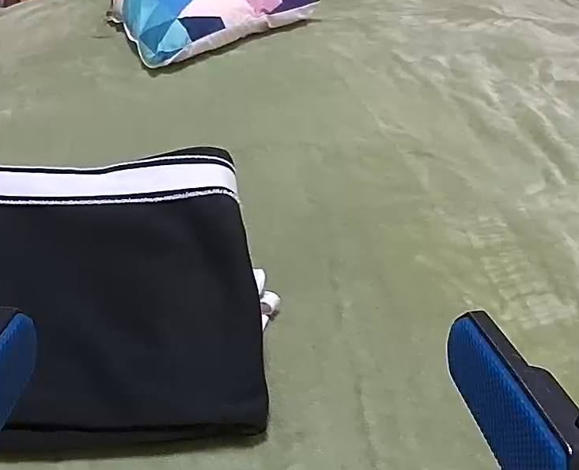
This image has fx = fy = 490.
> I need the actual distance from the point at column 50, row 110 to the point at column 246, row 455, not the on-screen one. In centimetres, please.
around 60.1 centimetres
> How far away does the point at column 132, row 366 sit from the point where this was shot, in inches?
around 12.6 inches
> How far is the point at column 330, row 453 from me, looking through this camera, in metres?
around 0.319 metres
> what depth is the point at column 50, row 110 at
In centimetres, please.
around 67.3 centimetres
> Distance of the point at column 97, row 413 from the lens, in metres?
around 0.296 metres
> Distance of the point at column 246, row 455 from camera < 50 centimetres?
yes
